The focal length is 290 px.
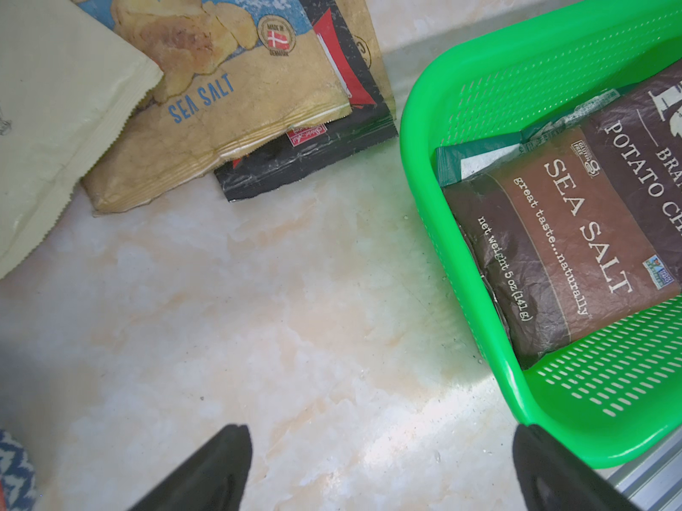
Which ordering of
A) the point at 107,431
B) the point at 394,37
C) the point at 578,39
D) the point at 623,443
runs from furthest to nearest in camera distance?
the point at 394,37
the point at 107,431
the point at 578,39
the point at 623,443

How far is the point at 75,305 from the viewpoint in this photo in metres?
0.232

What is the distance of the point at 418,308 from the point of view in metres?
0.249

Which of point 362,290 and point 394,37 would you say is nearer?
point 362,290

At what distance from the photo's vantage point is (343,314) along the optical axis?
0.244 m

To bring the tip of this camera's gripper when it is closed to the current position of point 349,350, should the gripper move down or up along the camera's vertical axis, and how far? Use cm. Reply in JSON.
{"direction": "down", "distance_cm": 2.1}

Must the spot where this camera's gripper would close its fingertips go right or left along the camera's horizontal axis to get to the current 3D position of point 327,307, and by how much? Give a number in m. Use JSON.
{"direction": "left", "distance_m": 0.021}

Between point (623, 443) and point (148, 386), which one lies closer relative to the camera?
point (623, 443)

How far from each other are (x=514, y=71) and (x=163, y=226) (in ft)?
0.926

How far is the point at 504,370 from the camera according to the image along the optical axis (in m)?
0.150

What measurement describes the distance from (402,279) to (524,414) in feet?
0.430

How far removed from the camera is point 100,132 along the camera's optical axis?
0.725 feet

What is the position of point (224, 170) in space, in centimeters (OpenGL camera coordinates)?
(-9.0, 6.2, -24.3)

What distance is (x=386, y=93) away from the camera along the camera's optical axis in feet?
0.871

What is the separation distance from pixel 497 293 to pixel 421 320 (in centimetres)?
6.7

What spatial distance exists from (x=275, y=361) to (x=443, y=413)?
5.93 inches

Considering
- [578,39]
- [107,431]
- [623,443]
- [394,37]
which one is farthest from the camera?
[394,37]

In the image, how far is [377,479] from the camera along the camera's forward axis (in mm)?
227

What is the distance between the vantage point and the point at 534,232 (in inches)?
8.27

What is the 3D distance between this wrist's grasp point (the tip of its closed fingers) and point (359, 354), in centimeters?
15.1

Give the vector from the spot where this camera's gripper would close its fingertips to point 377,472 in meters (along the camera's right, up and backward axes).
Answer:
(0.020, -0.114, -0.136)

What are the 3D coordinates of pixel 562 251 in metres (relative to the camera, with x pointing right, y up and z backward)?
(0.174, 0.003, -0.207)

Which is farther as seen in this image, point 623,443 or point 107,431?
point 107,431

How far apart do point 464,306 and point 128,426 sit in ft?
0.827

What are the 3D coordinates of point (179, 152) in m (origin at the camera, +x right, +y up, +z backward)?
(-0.118, 0.071, -0.233)

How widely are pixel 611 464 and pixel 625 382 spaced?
0.068 m

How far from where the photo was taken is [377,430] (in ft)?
0.764
